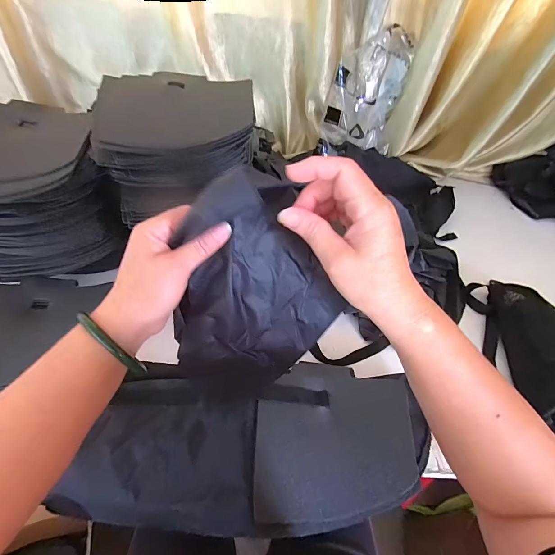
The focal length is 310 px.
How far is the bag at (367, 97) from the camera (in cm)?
82.5
